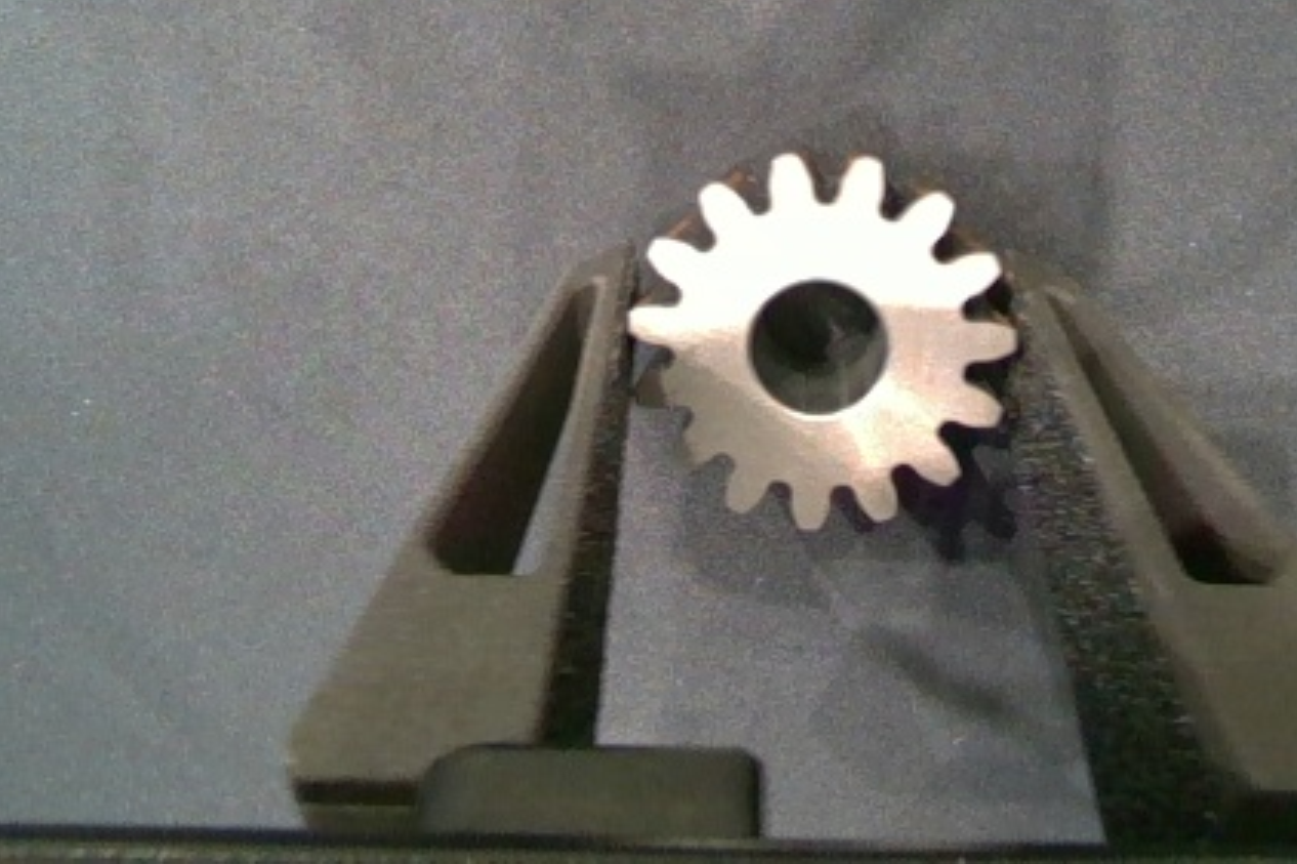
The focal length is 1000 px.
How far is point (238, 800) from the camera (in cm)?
15.3
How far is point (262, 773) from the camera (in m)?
0.152
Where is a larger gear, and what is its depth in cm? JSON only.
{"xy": [825, 342], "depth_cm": 12.8}
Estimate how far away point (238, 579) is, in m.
0.145
